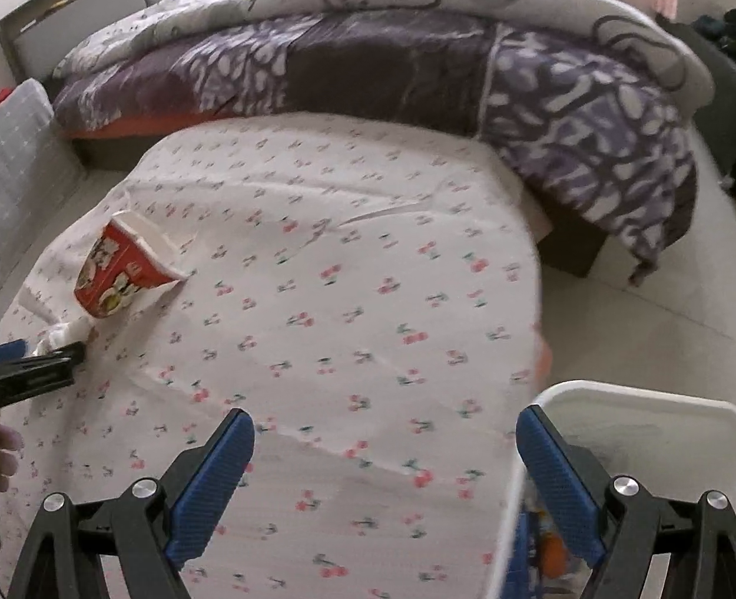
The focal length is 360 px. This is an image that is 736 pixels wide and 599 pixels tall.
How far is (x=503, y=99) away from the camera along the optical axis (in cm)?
33.6

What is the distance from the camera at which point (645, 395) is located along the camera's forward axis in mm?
183

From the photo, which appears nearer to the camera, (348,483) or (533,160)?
(348,483)

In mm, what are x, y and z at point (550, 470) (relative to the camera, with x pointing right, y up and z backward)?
(48, -45, -80)

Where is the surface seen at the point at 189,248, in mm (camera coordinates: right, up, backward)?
(-166, 48, -307)

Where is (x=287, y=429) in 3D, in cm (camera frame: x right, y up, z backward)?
(-5.0, -7.8, -20.8)

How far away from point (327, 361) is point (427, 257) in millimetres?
104

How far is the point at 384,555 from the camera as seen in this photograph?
160 millimetres

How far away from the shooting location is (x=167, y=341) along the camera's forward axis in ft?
0.83

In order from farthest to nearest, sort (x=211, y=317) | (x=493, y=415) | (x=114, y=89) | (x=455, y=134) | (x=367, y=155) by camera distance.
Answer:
(x=114, y=89), (x=455, y=134), (x=367, y=155), (x=211, y=317), (x=493, y=415)

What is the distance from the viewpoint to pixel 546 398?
196mm

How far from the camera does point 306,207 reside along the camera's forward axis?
302 mm

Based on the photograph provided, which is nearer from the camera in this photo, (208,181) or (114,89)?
(208,181)

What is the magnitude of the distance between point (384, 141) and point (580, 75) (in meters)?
0.23

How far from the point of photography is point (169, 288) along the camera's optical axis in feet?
0.94

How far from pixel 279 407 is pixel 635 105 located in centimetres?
44.5

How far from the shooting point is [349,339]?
236 millimetres

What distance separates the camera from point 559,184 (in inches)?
13.87

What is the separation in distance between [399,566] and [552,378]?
1.306 feet

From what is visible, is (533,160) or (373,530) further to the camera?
(533,160)

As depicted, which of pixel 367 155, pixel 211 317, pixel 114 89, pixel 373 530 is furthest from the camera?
pixel 114 89

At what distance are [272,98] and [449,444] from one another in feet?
1.67

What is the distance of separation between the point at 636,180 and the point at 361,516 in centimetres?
41.3
